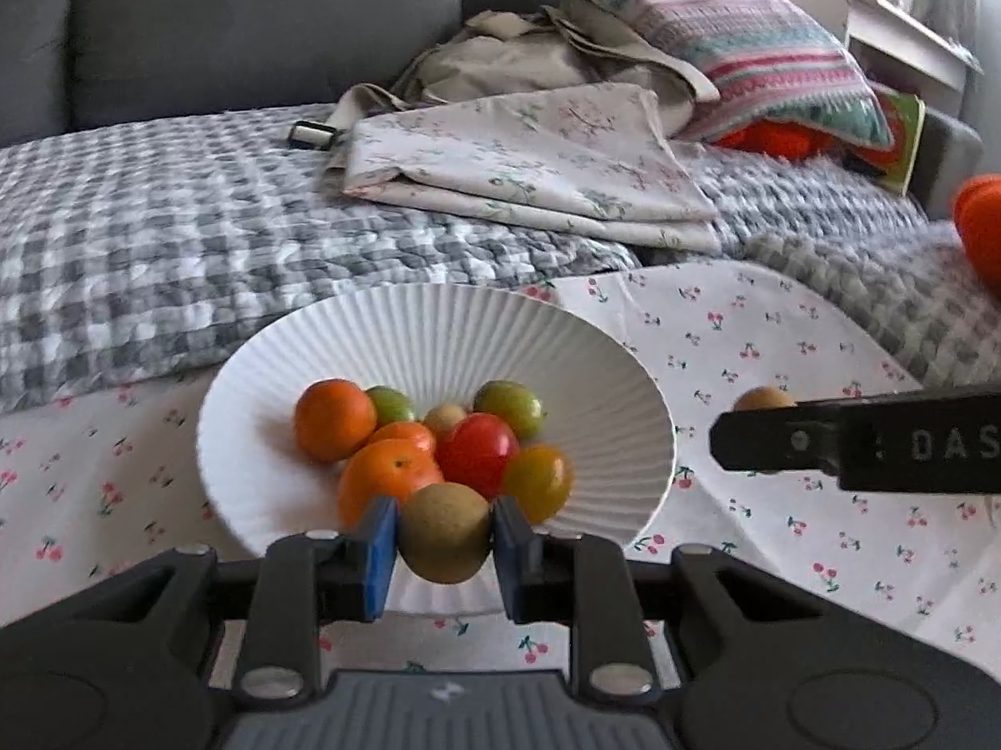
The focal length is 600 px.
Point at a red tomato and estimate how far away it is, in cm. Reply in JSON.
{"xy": [476, 453], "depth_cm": 25.1}
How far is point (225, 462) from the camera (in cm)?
23.6
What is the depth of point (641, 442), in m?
0.26
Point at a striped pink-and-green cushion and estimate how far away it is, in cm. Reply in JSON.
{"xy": [732, 40], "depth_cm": 55.3}
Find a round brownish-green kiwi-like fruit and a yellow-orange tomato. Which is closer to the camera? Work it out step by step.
Round brownish-green kiwi-like fruit: at (446, 533), depth: about 13.7 cm
Yellow-orange tomato: at (537, 482), depth: about 23.3 cm
Comparison: 13.7 < 23.3
Closer: round brownish-green kiwi-like fruit
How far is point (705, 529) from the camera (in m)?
0.26
